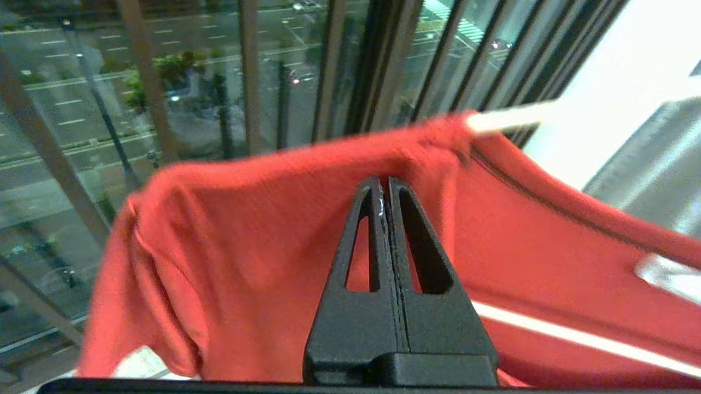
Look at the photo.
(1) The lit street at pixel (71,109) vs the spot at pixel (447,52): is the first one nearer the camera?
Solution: Yes
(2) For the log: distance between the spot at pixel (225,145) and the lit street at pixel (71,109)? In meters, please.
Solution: 0.222
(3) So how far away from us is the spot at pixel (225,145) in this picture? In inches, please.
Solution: 24.7
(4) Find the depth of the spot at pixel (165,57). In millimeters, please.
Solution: 469
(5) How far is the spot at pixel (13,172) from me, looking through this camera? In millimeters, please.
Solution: 474
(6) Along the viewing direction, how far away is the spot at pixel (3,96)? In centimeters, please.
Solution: 41.0
